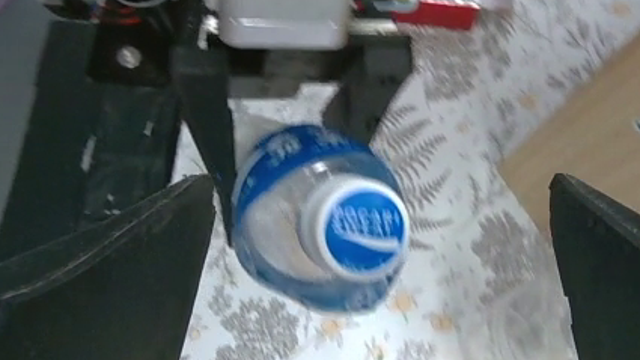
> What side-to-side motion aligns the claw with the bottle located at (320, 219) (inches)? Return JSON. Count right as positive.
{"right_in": -0.7}
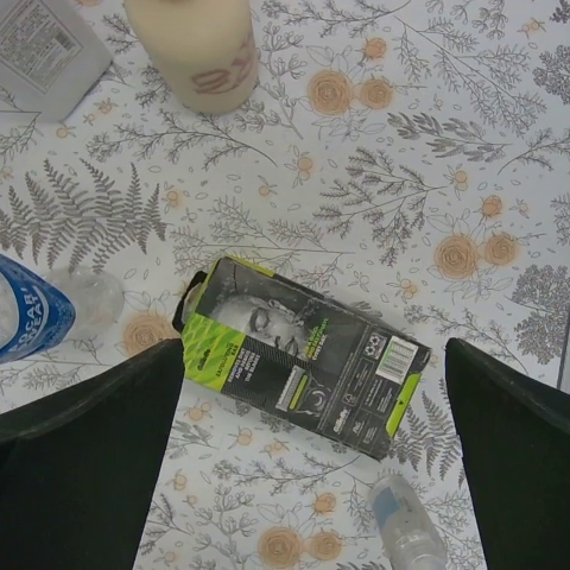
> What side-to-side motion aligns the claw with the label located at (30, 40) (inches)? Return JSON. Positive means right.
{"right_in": -7.4}
